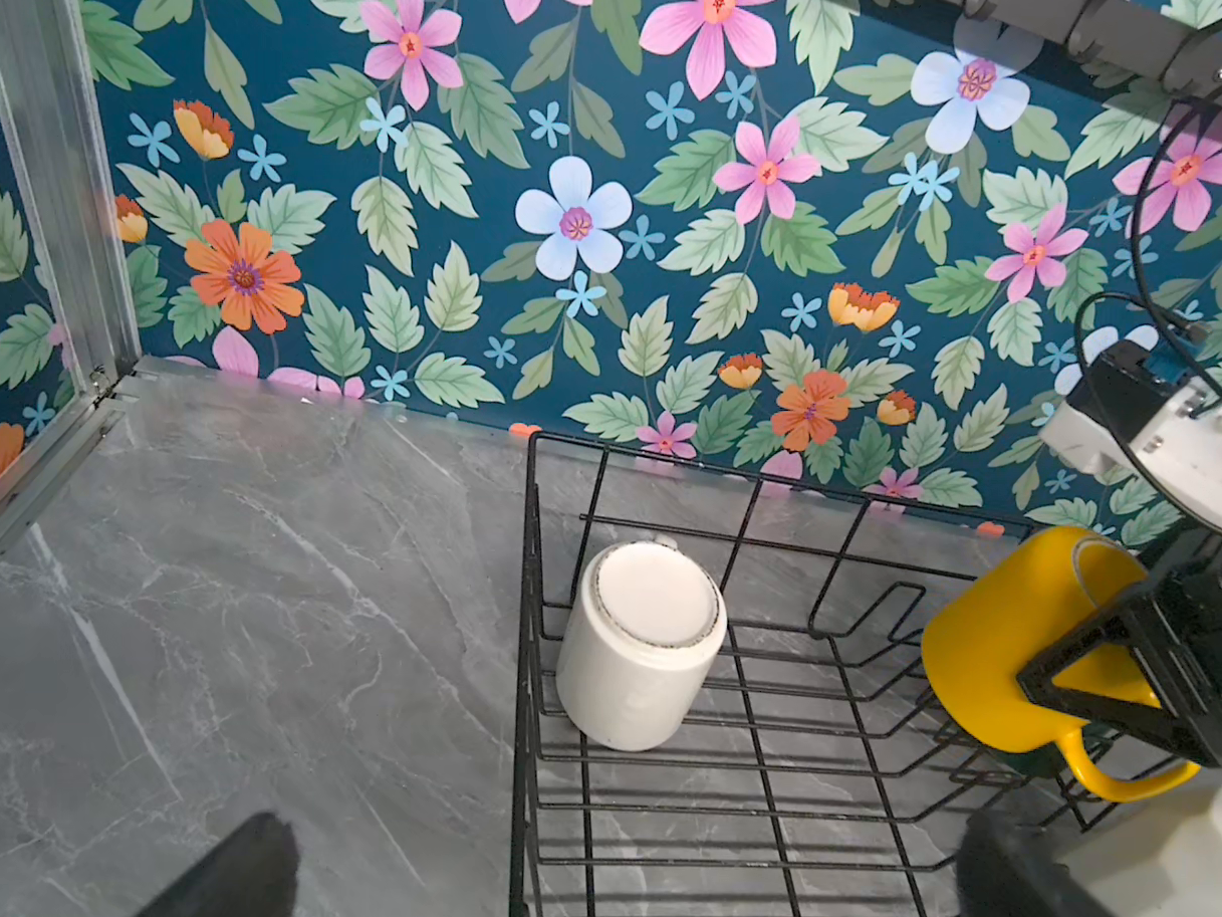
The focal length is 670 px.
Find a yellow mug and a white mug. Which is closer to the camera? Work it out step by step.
Yellow mug: pixel (1065, 570), depth ≈ 32.3 cm
White mug: pixel (651, 617), depth ≈ 35.7 cm
Comparison: 32.3 < 35.7
Answer: yellow mug
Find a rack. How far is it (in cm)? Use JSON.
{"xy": [731, 872], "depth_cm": 37.3}
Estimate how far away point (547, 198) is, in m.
0.513
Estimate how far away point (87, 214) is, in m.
0.485
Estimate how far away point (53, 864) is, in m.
0.295
